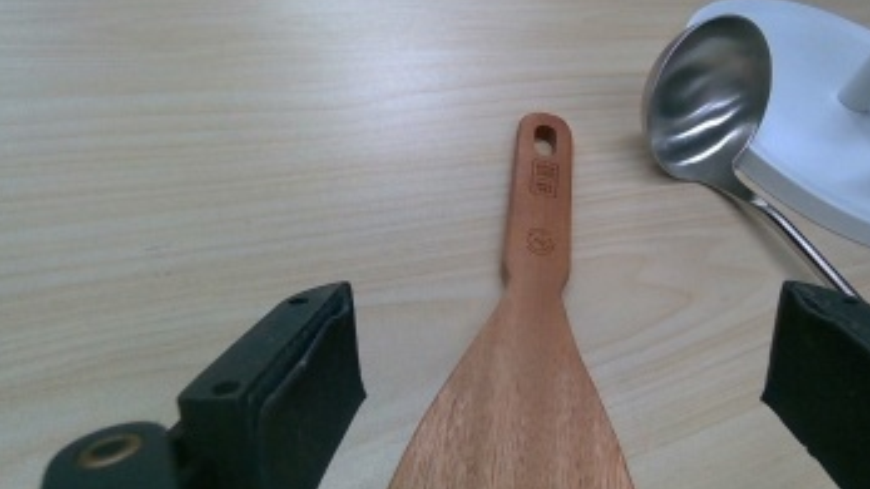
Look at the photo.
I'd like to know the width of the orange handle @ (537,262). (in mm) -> Around 24 millimetres
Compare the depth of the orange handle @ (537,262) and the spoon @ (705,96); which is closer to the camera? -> The orange handle
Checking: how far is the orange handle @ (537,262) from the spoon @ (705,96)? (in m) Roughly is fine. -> Around 0.11 metres
